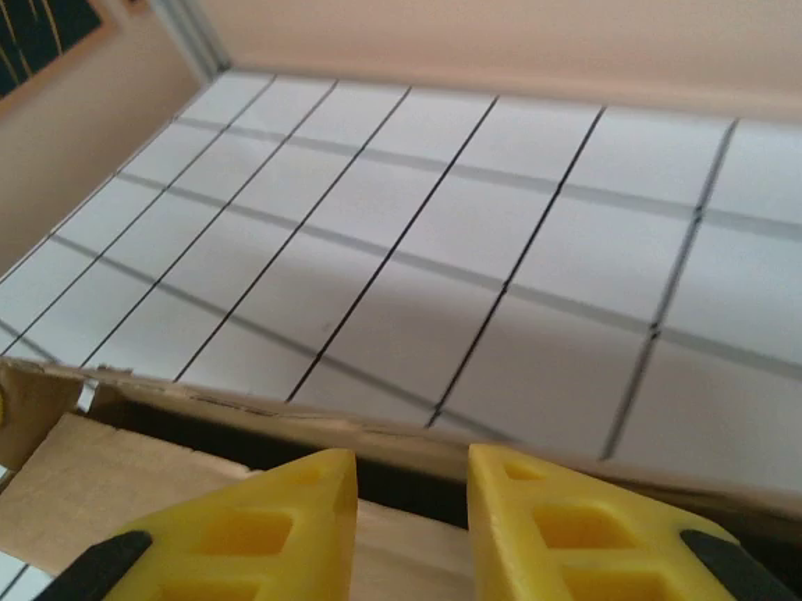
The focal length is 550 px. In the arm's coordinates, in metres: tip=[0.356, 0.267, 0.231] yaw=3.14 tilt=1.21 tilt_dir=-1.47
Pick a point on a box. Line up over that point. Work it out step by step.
Box: at (84, 451)
Going straight down, the gripper lands: below the picture
Error right in the picture ~ -0.141 m
Error up in the picture ~ 0.050 m
Picture right, in the arm's axes = (cos(yaw), sin(yaw)) = (cos(3.14), sin(3.14)) = (-1.000, 0.002)
Picture up, in the arm's axes = (-sin(yaw), cos(yaw)) = (-0.002, -1.000)
Move = error right * picture right + error up * picture up = -0.141 * (-1.000, 0.002) + 0.050 * (-0.002, -1.000) = (0.141, -0.050) m
Target = tip + move = (0.356, 0.267) + (0.141, -0.050) = (0.497, 0.217) m
Distance to move = sqrt(0.141**2 + (-0.050)**2) = 0.150 m
Lined up to begin with (within 0.02 m)? 0.150 >= 0.02, so no
